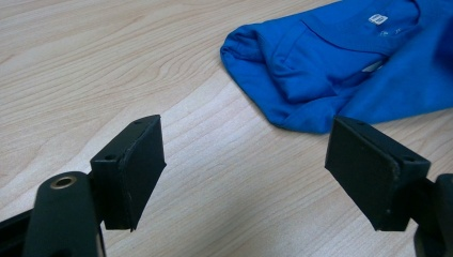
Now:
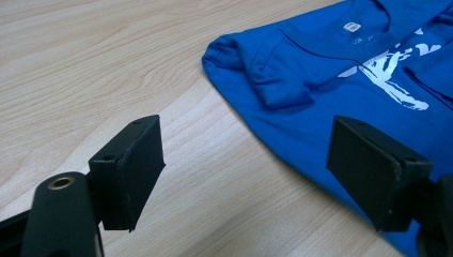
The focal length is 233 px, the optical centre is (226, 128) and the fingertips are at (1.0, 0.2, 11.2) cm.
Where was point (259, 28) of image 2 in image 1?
[280, 19]
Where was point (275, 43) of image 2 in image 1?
[297, 34]
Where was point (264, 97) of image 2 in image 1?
[285, 91]
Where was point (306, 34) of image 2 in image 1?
[329, 26]
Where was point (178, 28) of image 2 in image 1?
[196, 18]
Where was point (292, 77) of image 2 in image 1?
[315, 70]
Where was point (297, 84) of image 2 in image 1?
[320, 77]
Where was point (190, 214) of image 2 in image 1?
[208, 210]
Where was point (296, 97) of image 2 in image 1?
[319, 91]
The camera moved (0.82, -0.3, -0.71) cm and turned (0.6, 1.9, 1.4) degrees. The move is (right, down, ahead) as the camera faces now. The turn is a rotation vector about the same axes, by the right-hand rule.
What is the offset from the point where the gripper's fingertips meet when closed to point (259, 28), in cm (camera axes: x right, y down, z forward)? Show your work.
Match in image 1: (280, 19)
Lens distortion: small
With the camera's turn undone = (280, 19) rotated by (-0.6, -1.9, -1.4) degrees = (269, 22)
Disparity in x = 269 - 259 = 10 px
Pixels from centre = 269 - 226 = 43 px
Depth = (focal length × move right - pixels from centre × move ahead) / disparity = (233 × 0.82 - 43 × (-0.71)) / 10 = (191.06 - (-30.53)) / 10 = 221.59 / 10 = 22.2 cm
Right of the camera = (x - centre x) × depth / focal length = (259 - 226) × 22.2 / 233 = 3.1 cm
Down from the camera = (y - centre y) × depth / focal length = (28 - 128) × 22.2 / 233 = -9.5 cm
Offset = (right, down, depth) - fingertips = (3.1, -9.5, 22.2) - (1.0, 0.2, 11.2) = (2.1, -9.7, 11.0) cm
Would closing now pinch that exact spot? no
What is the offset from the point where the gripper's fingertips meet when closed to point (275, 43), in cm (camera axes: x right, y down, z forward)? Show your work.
Match in image 1: (297, 34)
Lens distortion: small
With the camera's turn undone = (297, 34) rotated by (-0.6, -1.9, -1.4) degrees = (286, 36)
Disparity in x = 286 - 275 = 11 px
Pixels from centre = 286 - 226 = 60 px
Depth = (focal length × move right - pixels from centre × move ahead) / disparity = (233 × 0.82 - 60 × (-0.71)) / 11 = (191.06 - (-42.6)) / 11 = 233.66 / 11 = 21.2 cm
Right of the camera = (x - centre x) × depth / focal length = (275 - 226) × 21.2 / 233 = 4.5 cm
Down from the camera = (y - centre y) × depth / focal length = (43 - 128) × 21.2 / 233 = -7.7 cm
Offset = (right, down, depth) - fingertips = (4.5, -7.7, 21.2) - (1.0, 0.2, 11.2) = (3.5, -7.9, 10.0) cm
Would closing now pinch that exact spot? no
